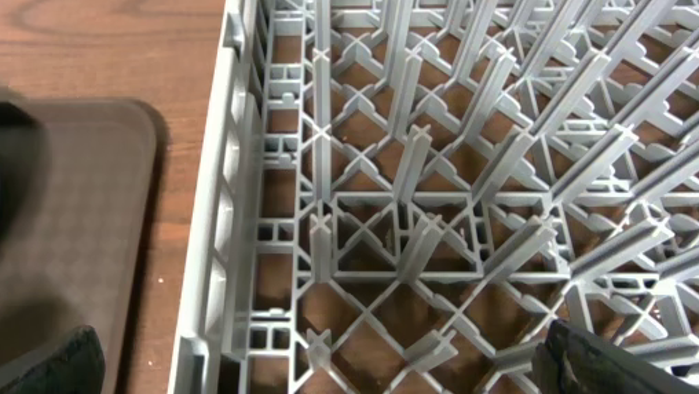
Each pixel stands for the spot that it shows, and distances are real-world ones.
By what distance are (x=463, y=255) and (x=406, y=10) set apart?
0.160 meters

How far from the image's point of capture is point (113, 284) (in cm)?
28.0

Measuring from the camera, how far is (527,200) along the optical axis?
1.008 feet

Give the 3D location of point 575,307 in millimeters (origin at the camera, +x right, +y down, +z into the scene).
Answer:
(134, 66, 276)

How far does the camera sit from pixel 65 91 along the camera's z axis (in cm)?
35.0

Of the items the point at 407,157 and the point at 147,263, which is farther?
the point at 147,263

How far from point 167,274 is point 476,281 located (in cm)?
19.9

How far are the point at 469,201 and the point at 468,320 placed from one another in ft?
0.250

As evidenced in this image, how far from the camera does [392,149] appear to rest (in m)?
0.329

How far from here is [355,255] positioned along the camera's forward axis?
28.9cm

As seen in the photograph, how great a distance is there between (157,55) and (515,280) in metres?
0.328

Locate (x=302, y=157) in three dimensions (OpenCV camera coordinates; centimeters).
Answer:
(-3.4, -2.8, 31.5)

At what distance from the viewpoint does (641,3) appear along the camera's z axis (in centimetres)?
30.6

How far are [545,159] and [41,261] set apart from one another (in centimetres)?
35.2

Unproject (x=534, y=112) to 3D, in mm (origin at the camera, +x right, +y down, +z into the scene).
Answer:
(135, -62, 338)

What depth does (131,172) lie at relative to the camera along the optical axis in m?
0.317

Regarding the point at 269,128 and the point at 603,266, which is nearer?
the point at 603,266

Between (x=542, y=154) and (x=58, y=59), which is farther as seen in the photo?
(x=58, y=59)

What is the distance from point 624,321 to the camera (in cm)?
27.6

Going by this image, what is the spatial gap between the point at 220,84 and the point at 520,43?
10.11 inches

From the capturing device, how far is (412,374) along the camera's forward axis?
0.882 ft

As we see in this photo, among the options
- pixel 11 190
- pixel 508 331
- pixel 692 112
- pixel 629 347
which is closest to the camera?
pixel 629 347

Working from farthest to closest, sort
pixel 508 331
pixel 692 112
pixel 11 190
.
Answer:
1. pixel 692 112
2. pixel 11 190
3. pixel 508 331
